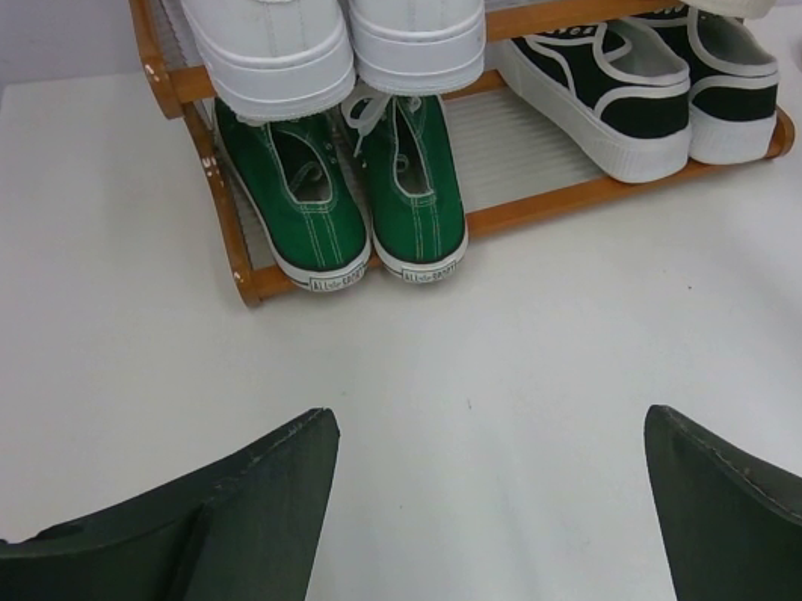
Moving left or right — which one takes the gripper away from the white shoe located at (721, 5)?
Left

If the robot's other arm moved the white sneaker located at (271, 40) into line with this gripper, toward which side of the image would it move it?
Right

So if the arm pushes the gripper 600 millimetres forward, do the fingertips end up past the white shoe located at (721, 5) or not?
Yes

